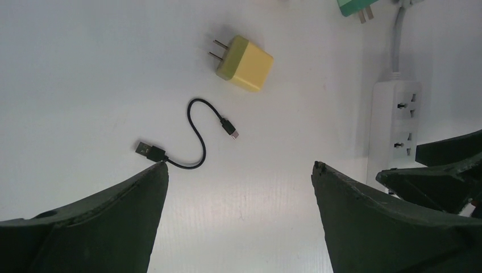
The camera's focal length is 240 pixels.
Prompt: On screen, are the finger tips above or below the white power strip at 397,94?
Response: Below.

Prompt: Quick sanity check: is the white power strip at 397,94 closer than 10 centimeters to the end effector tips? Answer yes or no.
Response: No.

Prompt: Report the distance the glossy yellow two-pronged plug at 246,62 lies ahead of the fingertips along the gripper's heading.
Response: 12.2 centimeters.

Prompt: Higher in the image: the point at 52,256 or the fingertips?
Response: The fingertips.

